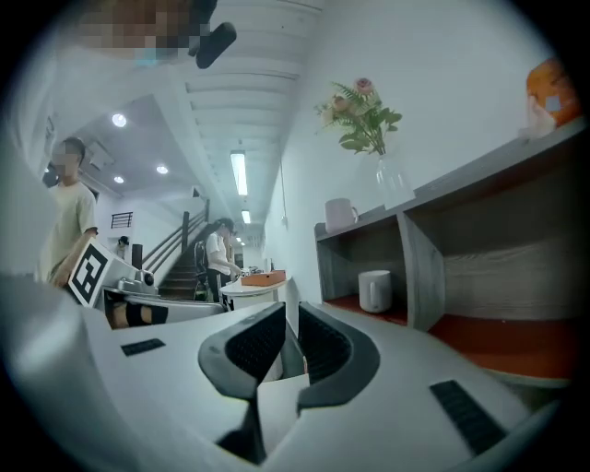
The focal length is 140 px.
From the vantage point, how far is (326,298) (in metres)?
0.444

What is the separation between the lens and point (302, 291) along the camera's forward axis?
1.129 metres

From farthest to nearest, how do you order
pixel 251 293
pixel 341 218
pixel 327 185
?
pixel 251 293 → pixel 327 185 → pixel 341 218

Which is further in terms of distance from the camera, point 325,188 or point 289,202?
point 289,202

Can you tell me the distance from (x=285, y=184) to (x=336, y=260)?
1.286 meters

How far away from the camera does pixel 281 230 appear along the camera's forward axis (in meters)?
1.816

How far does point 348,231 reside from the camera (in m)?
0.332

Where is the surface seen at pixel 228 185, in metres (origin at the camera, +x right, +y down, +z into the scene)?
(-1.529, -1.134, 2.911)

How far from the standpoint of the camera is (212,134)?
152.3 centimetres

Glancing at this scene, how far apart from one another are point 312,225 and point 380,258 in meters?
0.550

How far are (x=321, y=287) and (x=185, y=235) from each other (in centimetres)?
466.1

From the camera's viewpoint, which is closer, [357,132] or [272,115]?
[357,132]

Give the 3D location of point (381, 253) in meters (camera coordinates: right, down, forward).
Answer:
(0.244, 0.053, 0.355)

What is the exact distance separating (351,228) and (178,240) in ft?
15.792

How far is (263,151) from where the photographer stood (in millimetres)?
2043

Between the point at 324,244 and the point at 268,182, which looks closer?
the point at 324,244

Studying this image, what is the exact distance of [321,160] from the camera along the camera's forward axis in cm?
69.0

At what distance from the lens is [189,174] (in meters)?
2.316

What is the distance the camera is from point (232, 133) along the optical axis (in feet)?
5.216

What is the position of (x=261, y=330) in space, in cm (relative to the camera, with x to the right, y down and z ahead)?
(-1.9, 5.5, 7.0)

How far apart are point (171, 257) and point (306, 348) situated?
459.4 cm

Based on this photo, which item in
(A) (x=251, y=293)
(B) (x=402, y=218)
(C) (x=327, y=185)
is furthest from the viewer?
(A) (x=251, y=293)

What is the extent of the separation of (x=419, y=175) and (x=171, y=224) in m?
4.722
